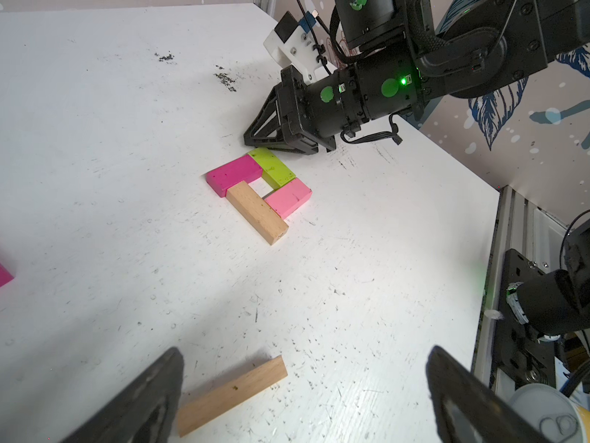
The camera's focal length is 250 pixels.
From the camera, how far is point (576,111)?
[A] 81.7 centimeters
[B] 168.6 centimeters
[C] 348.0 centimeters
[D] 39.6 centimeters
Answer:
D
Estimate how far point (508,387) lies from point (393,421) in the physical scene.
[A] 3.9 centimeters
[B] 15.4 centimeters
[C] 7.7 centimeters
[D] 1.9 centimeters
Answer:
B
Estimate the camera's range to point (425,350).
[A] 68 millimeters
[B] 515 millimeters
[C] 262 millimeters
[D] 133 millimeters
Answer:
C
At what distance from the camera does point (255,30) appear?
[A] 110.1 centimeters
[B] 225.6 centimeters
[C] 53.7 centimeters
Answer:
C
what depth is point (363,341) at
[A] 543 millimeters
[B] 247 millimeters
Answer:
B
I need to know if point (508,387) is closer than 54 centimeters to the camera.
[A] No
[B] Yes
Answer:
B
